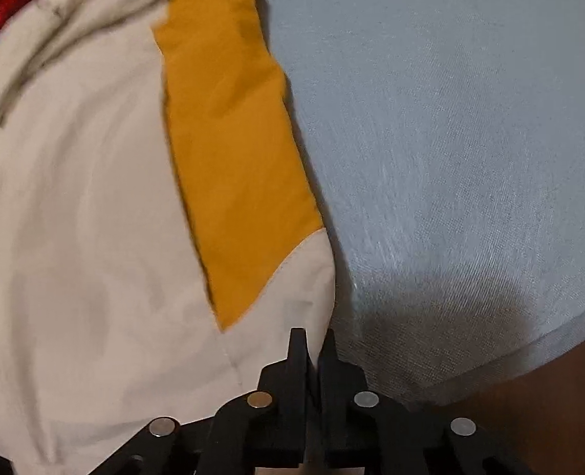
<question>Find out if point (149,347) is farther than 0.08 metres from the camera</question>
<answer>yes</answer>
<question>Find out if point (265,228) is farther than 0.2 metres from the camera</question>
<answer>no</answer>
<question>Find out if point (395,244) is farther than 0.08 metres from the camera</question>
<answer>yes</answer>
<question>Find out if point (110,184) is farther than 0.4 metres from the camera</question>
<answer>no</answer>
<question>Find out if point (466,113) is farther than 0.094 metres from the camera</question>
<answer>yes</answer>
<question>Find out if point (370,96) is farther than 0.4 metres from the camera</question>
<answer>no</answer>
